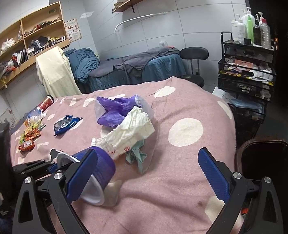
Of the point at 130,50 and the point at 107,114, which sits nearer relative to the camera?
the point at 107,114

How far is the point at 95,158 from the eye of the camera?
0.11 m

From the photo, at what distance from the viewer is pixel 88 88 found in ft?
6.45

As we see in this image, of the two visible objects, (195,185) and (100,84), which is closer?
(195,185)

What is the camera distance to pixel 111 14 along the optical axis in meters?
1.64

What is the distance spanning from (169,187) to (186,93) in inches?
10.44

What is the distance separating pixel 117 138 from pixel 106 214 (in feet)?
0.41

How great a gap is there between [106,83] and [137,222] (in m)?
1.45

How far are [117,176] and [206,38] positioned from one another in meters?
1.35

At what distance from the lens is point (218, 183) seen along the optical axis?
0.225 feet

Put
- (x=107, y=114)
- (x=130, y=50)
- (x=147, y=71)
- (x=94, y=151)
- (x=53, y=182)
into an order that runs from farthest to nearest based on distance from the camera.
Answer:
(x=130, y=50)
(x=147, y=71)
(x=107, y=114)
(x=94, y=151)
(x=53, y=182)

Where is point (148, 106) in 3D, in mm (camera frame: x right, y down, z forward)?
(8, -23, 268)

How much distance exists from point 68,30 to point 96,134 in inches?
124.98

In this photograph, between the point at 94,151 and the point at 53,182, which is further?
the point at 94,151

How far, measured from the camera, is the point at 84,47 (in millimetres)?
2469

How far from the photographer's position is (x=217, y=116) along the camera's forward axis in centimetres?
25.3

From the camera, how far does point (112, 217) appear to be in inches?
5.10

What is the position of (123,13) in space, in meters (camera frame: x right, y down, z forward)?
(-0.340, -1.628, 1.457)

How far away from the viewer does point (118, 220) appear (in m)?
0.12

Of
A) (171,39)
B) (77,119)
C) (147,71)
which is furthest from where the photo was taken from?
(171,39)

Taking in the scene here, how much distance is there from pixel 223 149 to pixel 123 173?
0.20 m

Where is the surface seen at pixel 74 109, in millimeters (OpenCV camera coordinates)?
(-367, -37, 588)

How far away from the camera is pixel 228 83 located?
549 millimetres
